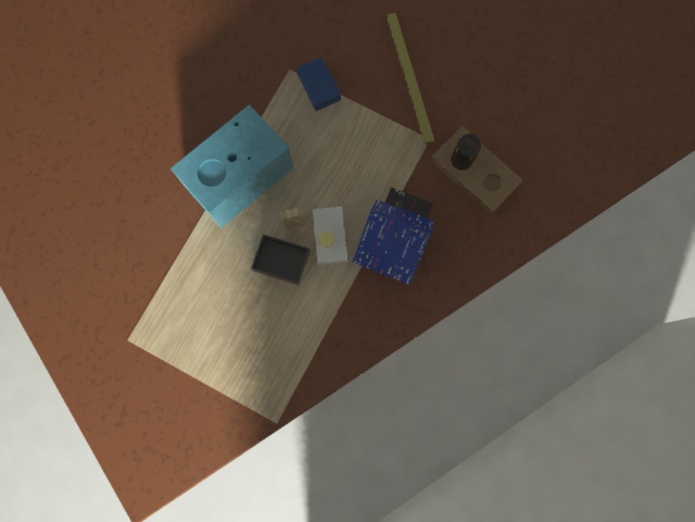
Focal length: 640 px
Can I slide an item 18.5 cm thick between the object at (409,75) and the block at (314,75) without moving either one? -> no
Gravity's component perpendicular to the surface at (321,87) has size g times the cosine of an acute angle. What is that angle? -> about 0°
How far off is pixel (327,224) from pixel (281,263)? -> about 8.2 cm
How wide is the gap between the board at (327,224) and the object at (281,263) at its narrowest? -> about 0.9 cm
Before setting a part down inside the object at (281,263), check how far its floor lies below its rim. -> about 1.6 cm
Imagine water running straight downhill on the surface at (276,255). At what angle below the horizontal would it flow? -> about 0°
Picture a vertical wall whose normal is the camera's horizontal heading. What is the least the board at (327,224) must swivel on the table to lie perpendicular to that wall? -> about 6°
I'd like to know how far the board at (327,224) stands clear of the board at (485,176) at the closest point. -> about 14.4 cm
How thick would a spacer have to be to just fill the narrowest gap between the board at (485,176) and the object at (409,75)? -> about 1.4 cm
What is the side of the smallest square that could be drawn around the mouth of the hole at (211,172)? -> about 3.7 cm
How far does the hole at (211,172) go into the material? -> about 0.6 cm
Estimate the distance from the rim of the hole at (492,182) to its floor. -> about 0.7 cm
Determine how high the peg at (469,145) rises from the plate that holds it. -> about 5.3 cm
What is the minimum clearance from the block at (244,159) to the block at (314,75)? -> about 7.8 cm
